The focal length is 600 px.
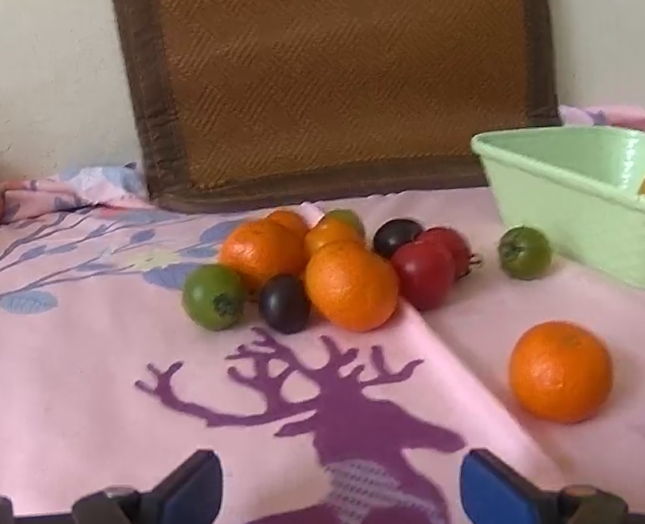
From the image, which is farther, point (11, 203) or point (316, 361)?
point (11, 203)

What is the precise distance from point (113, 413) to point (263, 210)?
0.812 feet

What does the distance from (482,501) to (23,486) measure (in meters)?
0.150

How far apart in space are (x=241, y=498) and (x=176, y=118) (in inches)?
15.35

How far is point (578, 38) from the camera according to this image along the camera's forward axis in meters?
0.562

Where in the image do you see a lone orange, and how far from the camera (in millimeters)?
(560, 370), 187 millimeters

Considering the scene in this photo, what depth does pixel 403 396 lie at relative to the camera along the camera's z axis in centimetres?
21.4

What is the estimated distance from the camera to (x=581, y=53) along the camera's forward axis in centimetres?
57.0

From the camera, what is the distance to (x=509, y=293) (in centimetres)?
28.3

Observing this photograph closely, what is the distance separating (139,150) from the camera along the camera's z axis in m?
0.508

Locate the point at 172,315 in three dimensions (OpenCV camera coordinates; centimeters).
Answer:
(-7.2, 2.5, 28.0)

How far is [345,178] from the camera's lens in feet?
1.543

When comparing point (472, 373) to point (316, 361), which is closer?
point (472, 373)

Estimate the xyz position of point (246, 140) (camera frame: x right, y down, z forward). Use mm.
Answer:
(-66, -106, 509)

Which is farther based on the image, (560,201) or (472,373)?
(560,201)

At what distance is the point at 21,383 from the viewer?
0.229 m

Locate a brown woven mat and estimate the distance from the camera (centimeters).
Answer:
(336, 15), 48.3 centimeters

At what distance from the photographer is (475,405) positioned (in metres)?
0.200

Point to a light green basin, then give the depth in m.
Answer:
(607, 238), 0.290 m

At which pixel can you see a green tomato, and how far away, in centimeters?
(525, 252), 29.0 centimeters

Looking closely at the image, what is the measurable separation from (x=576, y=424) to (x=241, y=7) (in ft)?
1.372
